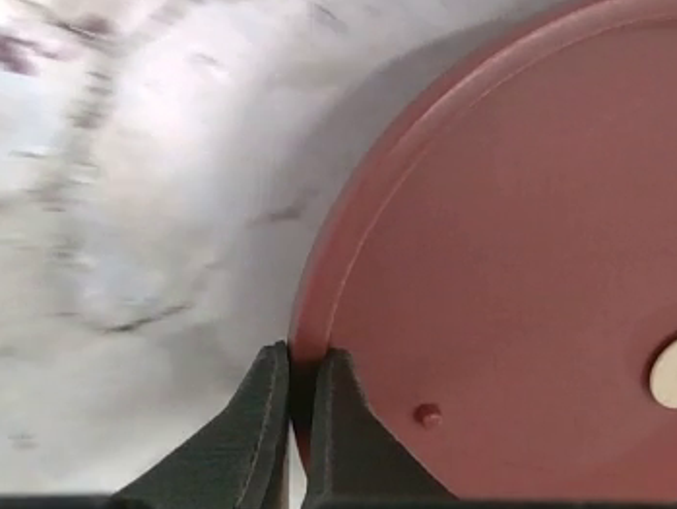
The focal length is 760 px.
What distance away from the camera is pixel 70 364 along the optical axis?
16.7 cm

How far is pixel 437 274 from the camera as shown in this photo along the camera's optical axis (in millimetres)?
150

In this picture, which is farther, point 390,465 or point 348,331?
point 348,331

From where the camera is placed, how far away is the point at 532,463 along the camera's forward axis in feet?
0.579

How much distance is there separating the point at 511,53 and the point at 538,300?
0.056 m

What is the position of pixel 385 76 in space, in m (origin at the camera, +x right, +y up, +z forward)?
(0.010, 0.038, 0.165)

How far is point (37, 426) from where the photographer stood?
6.70 inches

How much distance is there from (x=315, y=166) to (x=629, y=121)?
0.065m

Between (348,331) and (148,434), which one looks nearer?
(348,331)

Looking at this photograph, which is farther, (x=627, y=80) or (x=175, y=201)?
(x=175, y=201)

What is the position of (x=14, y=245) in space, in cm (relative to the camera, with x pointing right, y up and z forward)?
(-6.7, 0.2, 15.6)

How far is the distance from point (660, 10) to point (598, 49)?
0.012 meters

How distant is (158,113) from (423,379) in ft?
0.254

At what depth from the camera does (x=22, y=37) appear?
14.5cm

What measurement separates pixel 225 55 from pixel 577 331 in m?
0.094

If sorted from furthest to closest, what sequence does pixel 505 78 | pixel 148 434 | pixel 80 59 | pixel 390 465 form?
pixel 148 434, pixel 80 59, pixel 505 78, pixel 390 465

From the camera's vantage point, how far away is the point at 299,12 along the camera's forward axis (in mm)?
156

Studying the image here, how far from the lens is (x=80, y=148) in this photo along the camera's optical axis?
154 millimetres

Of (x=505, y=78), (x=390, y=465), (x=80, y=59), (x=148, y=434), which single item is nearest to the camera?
(x=390, y=465)

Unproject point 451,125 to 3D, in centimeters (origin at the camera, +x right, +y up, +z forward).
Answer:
(2.0, 2.3, 13.7)

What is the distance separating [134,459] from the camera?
0.179 m

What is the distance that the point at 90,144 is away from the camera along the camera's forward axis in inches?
6.05

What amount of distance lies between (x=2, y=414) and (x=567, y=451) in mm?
129
